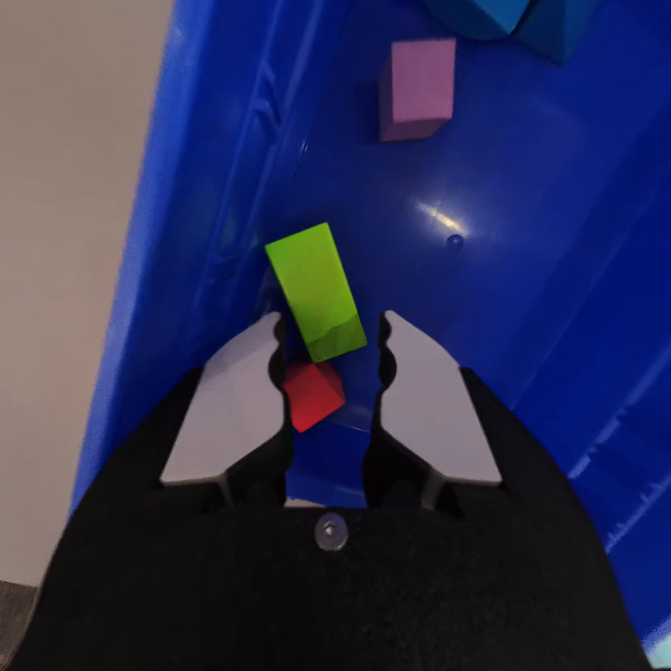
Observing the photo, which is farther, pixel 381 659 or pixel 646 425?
pixel 646 425

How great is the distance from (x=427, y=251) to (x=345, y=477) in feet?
0.432

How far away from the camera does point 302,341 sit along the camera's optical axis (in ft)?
0.555

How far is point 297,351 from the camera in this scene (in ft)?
0.559

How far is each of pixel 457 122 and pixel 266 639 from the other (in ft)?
0.628

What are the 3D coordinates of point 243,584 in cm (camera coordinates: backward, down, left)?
(-4.3, 3.8, 1.4)

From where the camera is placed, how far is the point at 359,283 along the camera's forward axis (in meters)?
0.161

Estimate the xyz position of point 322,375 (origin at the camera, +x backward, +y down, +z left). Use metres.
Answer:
(-0.144, 0.020, 0.007)

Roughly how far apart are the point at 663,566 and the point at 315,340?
0.168 meters

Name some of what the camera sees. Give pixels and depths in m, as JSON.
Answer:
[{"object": "green block", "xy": [315, 290], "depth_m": 0.129}, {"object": "blue bin", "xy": [508, 290], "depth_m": 0.168}]

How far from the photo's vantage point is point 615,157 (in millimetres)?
149

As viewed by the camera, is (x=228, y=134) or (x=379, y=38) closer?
(x=228, y=134)

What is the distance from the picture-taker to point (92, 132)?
0.130 m

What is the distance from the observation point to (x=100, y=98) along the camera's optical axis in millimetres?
126

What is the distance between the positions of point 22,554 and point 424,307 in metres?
0.335

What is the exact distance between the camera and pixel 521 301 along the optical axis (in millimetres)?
171

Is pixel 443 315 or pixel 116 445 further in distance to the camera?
pixel 443 315

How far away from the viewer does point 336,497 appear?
14.5cm
